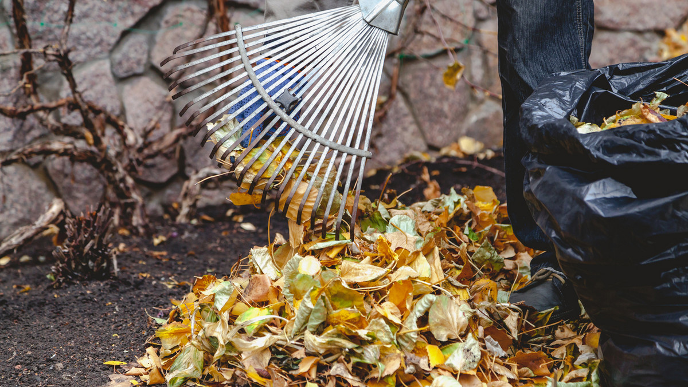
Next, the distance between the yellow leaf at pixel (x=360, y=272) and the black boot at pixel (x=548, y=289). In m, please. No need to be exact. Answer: approx 0.4 m
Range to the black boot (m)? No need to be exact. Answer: Somewhere near 1.3 m.
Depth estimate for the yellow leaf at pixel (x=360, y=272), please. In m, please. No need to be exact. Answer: Close to 1.1 m.
